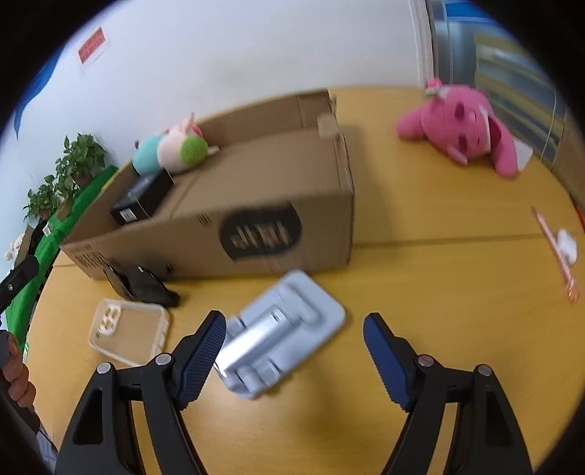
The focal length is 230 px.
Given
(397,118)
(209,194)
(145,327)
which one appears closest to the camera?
(145,327)

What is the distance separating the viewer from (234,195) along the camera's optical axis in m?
0.300

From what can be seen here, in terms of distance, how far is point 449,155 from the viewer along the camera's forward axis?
265 mm

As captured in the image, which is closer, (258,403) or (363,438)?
(363,438)

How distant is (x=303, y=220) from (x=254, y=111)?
1.183 ft

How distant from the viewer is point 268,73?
657 mm

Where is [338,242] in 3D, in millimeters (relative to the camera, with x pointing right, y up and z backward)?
(32, 8, -164)

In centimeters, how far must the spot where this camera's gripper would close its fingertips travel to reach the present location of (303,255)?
6.0

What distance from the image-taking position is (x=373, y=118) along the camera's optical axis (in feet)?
1.335

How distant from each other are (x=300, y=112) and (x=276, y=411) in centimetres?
46.0

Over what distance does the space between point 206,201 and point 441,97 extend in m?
0.386

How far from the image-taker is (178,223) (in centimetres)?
15.8

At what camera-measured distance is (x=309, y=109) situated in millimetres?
369

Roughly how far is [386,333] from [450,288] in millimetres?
121

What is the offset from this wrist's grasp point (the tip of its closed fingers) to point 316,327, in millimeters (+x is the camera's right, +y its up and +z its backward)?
(15, -18, -27)

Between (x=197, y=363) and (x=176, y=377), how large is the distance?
0.042ft

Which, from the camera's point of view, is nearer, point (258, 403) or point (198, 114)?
point (258, 403)

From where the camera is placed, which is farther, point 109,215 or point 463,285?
point 109,215

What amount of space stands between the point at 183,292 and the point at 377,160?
0.313 meters

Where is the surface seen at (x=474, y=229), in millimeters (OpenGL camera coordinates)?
(200, 26, -189)

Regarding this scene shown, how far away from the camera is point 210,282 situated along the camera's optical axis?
0.222 meters

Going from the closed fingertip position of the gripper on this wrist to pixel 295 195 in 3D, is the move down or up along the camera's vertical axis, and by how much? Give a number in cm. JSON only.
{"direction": "up", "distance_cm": 7.2}

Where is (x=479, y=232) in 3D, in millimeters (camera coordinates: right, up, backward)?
(206, 23, -185)

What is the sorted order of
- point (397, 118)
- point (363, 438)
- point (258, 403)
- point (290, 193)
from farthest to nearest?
point (397, 118) > point (290, 193) > point (258, 403) > point (363, 438)

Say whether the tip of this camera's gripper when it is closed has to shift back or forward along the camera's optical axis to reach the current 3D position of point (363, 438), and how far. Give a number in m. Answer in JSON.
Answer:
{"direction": "back", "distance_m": 0.020}

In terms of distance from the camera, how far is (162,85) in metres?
0.653

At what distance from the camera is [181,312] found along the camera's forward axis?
0.205 meters
